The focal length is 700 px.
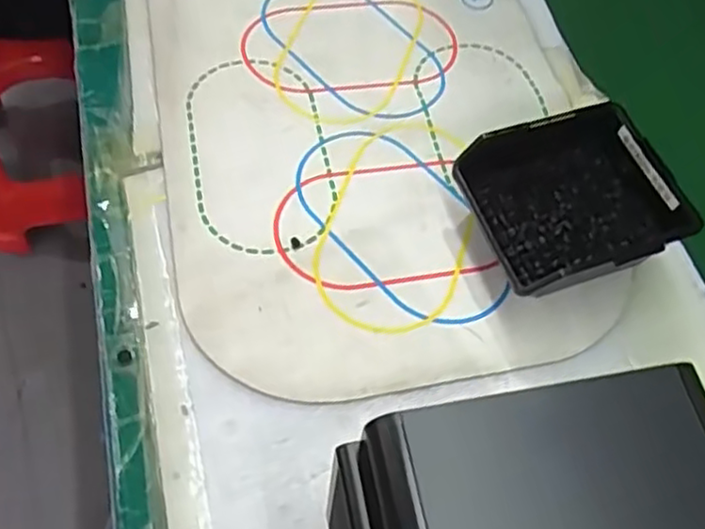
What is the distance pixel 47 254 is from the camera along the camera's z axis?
1.311 metres

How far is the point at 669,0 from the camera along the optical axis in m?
1.193

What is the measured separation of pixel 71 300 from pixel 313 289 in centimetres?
97.7

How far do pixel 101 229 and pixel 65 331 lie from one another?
3.026 ft

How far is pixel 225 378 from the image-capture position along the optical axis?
45.2 centimetres

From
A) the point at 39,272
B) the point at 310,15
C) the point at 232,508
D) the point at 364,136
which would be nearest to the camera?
the point at 232,508

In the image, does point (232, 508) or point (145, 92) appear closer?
point (232, 508)

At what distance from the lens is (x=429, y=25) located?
63.4 centimetres

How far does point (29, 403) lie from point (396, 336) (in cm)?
114.1

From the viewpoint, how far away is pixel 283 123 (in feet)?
1.877

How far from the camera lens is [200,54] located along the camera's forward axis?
59.3 centimetres

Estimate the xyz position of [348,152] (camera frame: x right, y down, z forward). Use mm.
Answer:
(-3, -89, 555)

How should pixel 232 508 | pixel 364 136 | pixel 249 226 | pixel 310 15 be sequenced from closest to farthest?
pixel 232 508 → pixel 249 226 → pixel 364 136 → pixel 310 15

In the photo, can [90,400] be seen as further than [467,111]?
Yes

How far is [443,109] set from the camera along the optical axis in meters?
0.583

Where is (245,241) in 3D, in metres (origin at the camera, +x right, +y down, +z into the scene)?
(-0.077, -0.017, 0.504)

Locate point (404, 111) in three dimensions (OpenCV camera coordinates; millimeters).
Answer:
(43, -127, 577)

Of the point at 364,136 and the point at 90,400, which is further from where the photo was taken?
the point at 90,400

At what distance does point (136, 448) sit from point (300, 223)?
0.190 m

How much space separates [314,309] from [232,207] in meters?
0.111

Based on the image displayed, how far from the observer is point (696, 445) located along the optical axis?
0.254 meters

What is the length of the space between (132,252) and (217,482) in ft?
0.583

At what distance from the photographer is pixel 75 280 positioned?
1.320 m
